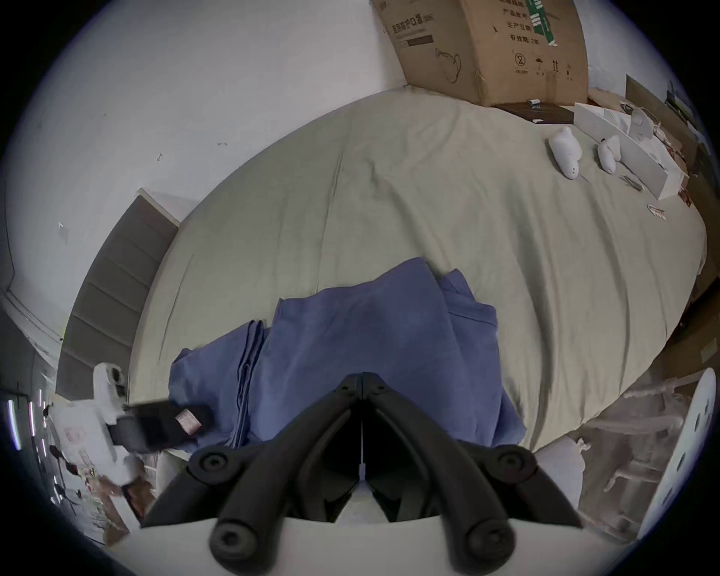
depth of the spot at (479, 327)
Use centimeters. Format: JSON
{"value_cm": 14.7}
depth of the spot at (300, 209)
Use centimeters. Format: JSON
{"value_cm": 34.3}
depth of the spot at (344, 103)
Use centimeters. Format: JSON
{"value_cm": 73.5}
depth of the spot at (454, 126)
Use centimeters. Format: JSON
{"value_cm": 31.8}
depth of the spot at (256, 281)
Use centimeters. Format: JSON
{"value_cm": 29.6}
